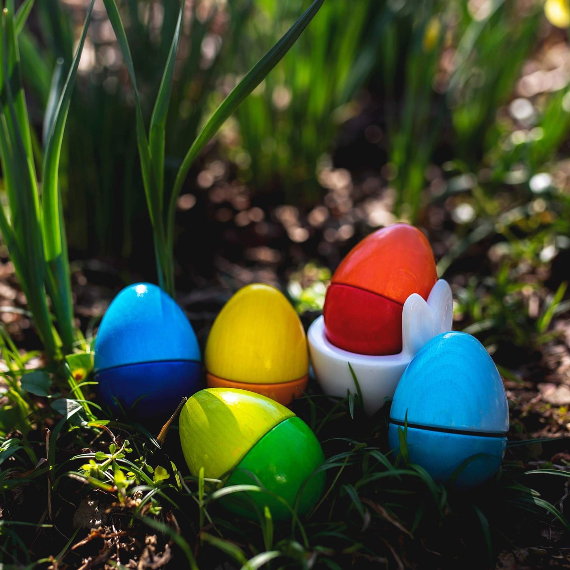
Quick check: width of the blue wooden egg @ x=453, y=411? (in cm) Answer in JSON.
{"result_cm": 4.9}
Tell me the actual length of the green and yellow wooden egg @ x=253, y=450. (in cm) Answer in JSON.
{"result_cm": 6.7}
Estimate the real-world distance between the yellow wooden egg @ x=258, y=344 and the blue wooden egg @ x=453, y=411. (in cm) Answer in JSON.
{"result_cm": 9.3}
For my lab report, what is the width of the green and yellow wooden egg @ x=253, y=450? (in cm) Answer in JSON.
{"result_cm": 4.7}
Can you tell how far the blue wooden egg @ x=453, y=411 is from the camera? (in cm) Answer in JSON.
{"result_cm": 34.3}
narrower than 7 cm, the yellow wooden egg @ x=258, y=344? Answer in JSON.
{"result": true}
